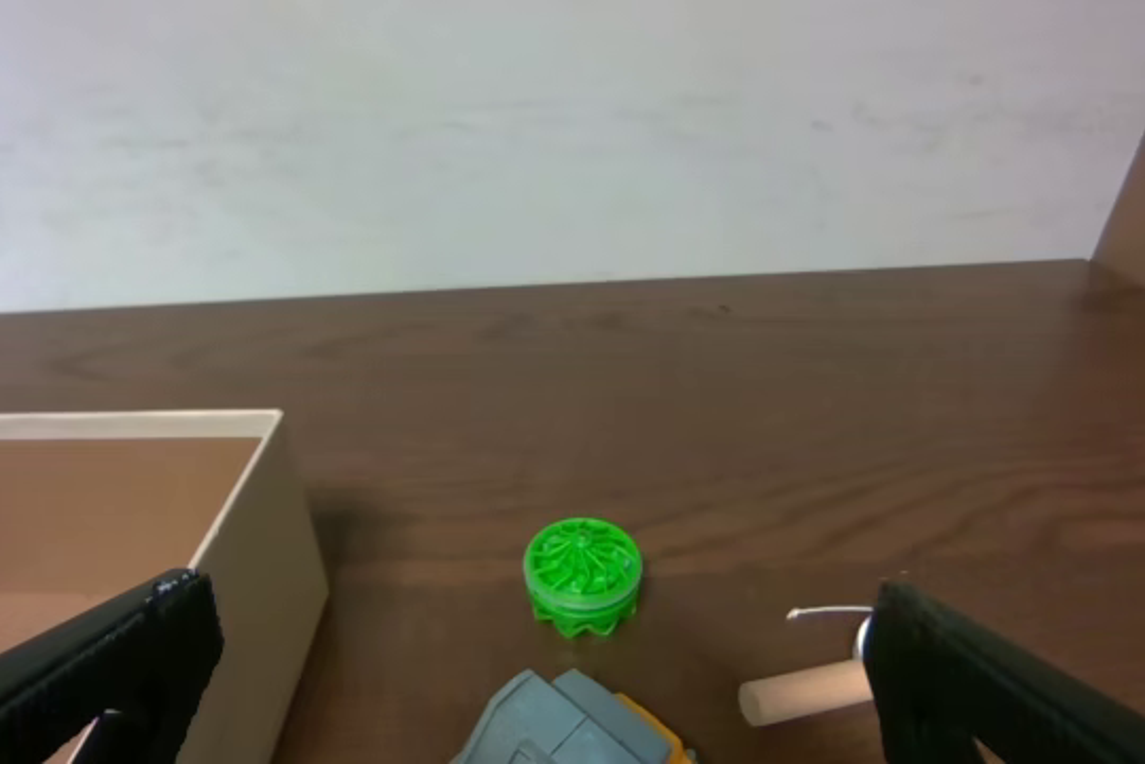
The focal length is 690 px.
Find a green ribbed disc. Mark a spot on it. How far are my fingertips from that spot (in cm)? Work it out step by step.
Where the fingertips would meet: pixel (530, 632), depth ≈ 9.5 cm
Green ribbed disc: pixel (584, 559), depth ≈ 29.7 cm
Forward = object depth - fingertip depth = 29.7 - 9.5 = 20.2 cm
Right of the fingertips ≈ 2.3 cm
Down from the fingertips ≈ 4.3 cm
Total distance = √(forward² + right² + down²) = √(20.2² + 2.3² + 4.3²) = 20.8 cm
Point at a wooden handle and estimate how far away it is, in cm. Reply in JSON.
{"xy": [815, 690], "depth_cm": 25.3}
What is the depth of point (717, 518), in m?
0.354
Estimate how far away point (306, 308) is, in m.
0.590
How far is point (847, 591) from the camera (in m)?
0.310
